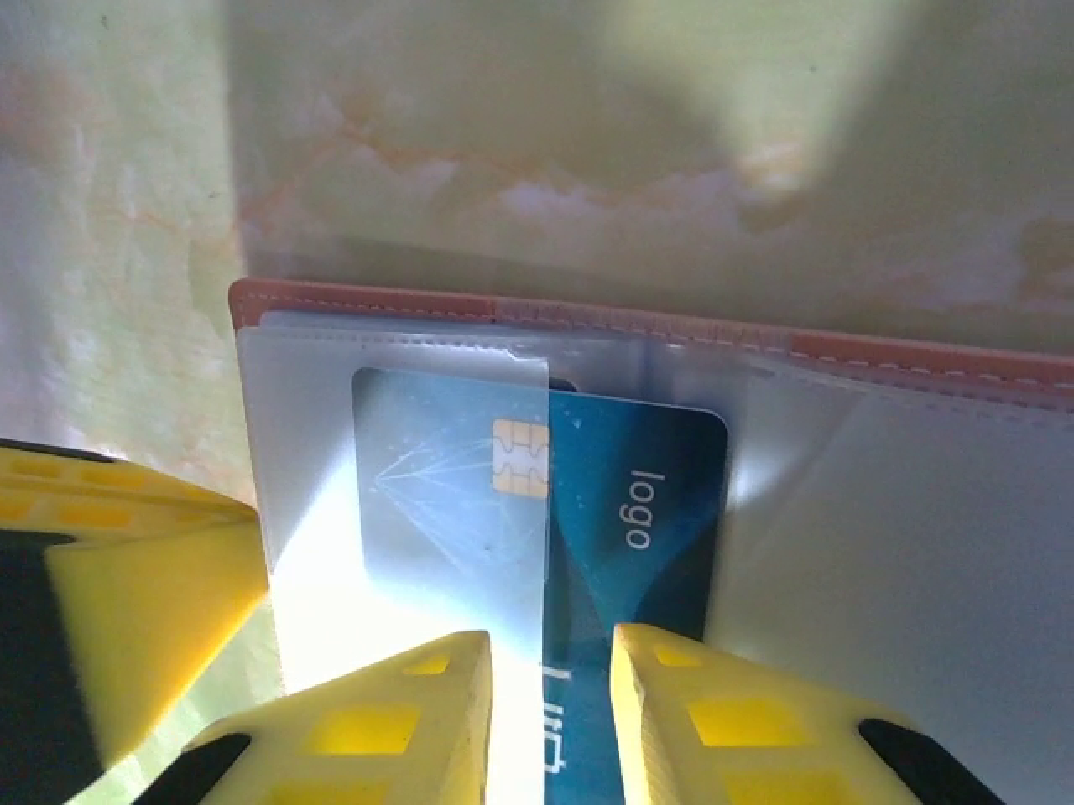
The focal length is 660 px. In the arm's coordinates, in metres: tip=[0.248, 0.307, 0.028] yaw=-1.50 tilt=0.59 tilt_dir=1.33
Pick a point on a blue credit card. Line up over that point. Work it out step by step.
Blue credit card: at (472, 465)
Going straight down, the gripper lands at: (563, 649)
Error right in the picture ~ -0.013 m
Error up in the picture ~ 0.027 m
Picture right, in the arm's axes = (cos(yaw), sin(yaw)) = (cos(-1.50), sin(-1.50)) = (0.071, -0.997)
Picture up, in the arm's axes = (-sin(yaw), cos(yaw)) = (0.997, 0.071)
Move = error right * picture right + error up * picture up = -0.013 * (0.071, -0.997) + 0.027 * (0.997, 0.071) = (0.026, 0.015) m
Target = tip + move = (0.248, 0.307) + (0.026, 0.015) = (0.274, 0.322) m
Length of the move = sqrt(0.026**2 + 0.015**2) = 0.030 m
Lined up before the move (within 0.02 m)? 0.030 >= 0.02, so no
